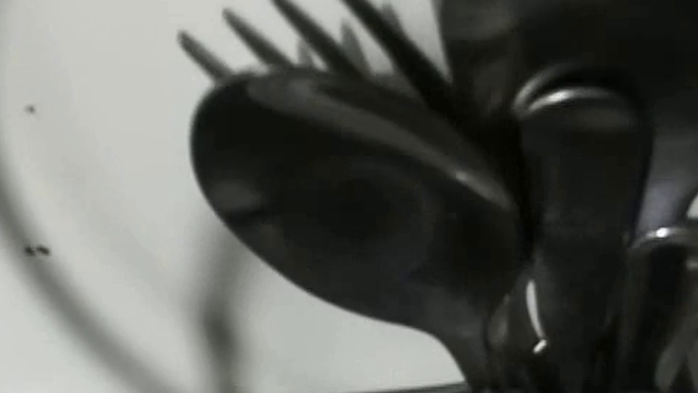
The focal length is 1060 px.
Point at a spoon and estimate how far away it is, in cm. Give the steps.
Pixel: (347, 182)
Endpoints: (200, 104), (513, 284)
Apparent size = sqrt((513 - 200)**2 + (284 - 104)**2) = 361 px
Real size ~ 5.1 cm
Depth = focal length * real size / apparent size = 1060 * 5.1 / 361 = 15.0 cm
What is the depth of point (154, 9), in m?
0.142
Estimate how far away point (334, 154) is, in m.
0.143
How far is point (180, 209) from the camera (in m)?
0.159
